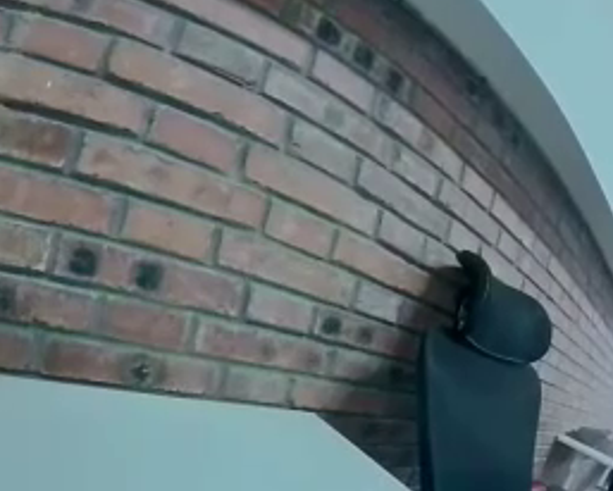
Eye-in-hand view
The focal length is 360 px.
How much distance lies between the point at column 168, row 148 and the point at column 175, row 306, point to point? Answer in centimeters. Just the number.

19.0

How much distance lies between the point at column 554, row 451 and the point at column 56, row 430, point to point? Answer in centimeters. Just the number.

184.1

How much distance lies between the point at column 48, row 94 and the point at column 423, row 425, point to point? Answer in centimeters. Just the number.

61.4

